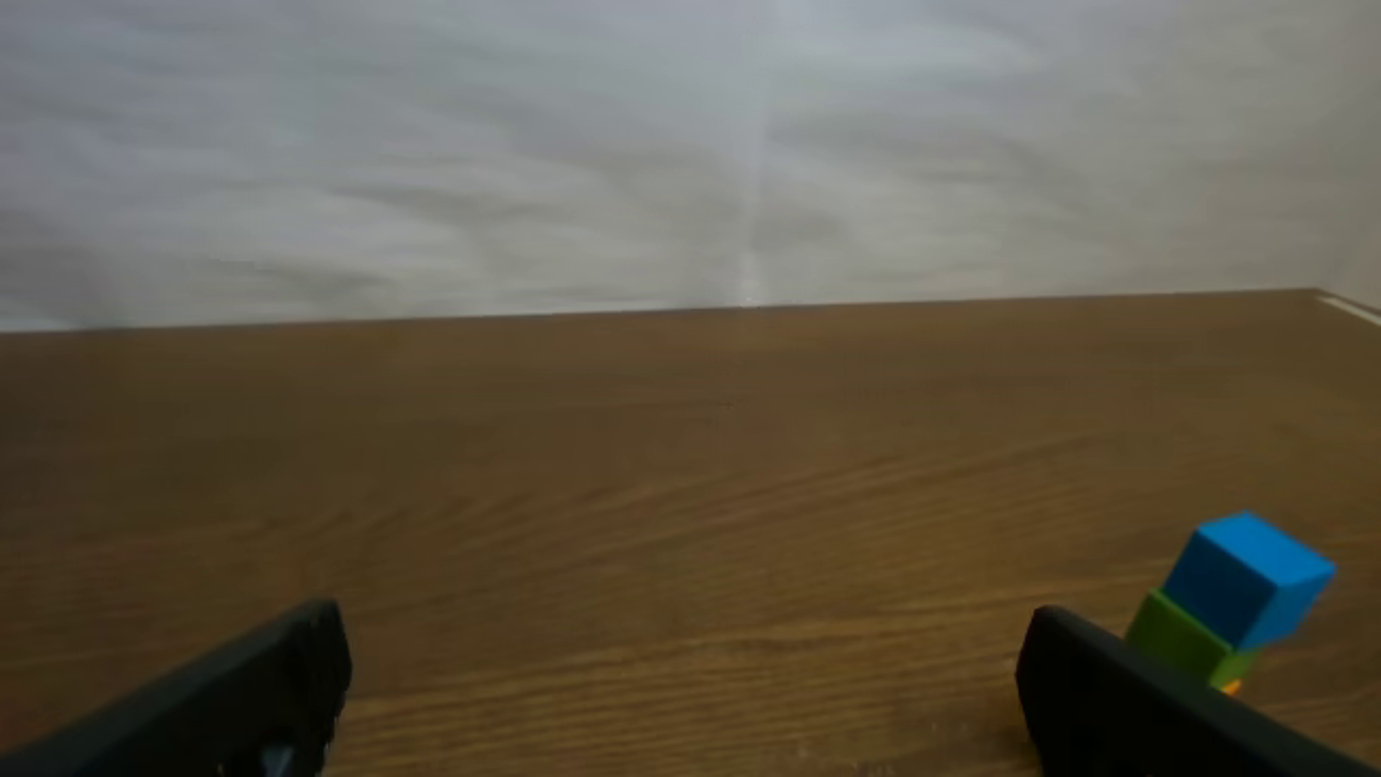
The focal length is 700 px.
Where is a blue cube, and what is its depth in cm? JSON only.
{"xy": [1248, 579], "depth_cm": 20.9}
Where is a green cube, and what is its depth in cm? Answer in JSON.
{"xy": [1168, 635], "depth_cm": 23.2}
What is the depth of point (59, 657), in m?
0.287
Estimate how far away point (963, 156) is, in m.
0.660
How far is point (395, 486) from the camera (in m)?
0.401
